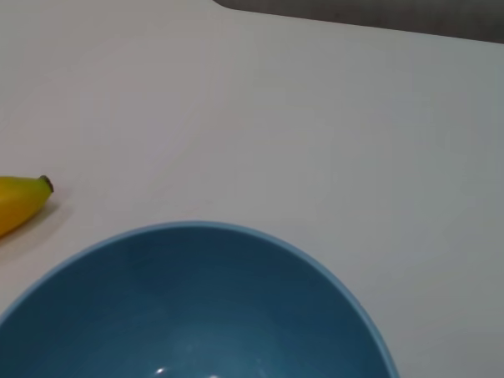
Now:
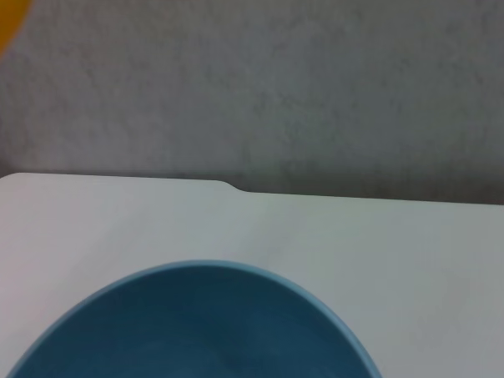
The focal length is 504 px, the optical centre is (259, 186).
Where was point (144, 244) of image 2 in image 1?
[109, 52]
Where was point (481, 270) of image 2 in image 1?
[475, 107]
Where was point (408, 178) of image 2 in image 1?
[411, 10]
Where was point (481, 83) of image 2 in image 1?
out of view
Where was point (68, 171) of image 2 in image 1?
out of view
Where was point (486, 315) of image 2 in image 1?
[475, 150]
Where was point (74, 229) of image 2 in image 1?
[29, 30]
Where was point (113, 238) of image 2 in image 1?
[73, 42]
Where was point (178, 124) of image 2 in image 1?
out of view
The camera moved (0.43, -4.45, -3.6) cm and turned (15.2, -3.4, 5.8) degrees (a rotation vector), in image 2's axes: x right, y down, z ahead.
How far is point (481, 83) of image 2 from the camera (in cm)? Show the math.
Same point in image 1: out of view, so can't triangulate
Depth ≈ 47.6 cm
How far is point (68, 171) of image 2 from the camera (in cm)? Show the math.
Same point in image 1: out of view, so can't triangulate
Depth ≈ 78.8 cm
